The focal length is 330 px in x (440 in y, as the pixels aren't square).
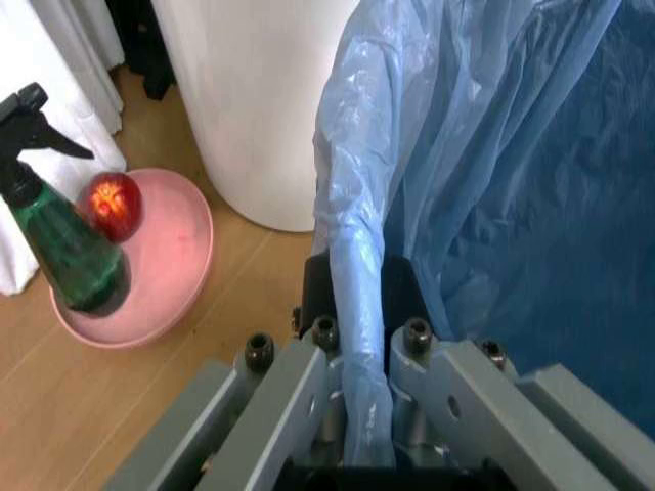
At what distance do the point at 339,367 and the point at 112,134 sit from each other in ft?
1.972

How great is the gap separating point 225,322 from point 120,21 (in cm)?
47.6

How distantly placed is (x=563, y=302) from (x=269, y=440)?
0.235m

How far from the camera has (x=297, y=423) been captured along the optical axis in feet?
0.247

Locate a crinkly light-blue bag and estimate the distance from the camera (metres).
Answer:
(480,153), 0.196 metres

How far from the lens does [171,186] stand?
1.657 feet

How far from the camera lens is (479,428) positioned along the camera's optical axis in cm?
7.1

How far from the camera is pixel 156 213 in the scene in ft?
1.648

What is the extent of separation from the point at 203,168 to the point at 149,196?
0.088m

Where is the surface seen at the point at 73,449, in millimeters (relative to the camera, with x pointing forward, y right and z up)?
(379, -292, -175)

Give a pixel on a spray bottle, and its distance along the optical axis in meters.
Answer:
(61, 240), 0.356 meters

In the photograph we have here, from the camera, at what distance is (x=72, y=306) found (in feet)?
1.332

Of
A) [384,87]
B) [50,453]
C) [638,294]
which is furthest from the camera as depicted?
[50,453]

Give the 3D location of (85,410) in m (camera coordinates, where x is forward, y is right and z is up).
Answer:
(0.396, -0.290, -0.148)

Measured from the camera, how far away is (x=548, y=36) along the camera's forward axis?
0.166 meters

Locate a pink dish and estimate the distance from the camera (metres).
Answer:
(174, 266), 0.474 metres

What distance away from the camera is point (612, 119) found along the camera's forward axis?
0.587 ft

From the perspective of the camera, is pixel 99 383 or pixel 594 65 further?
pixel 99 383

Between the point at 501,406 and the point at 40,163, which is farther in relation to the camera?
the point at 40,163

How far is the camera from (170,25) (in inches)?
13.86
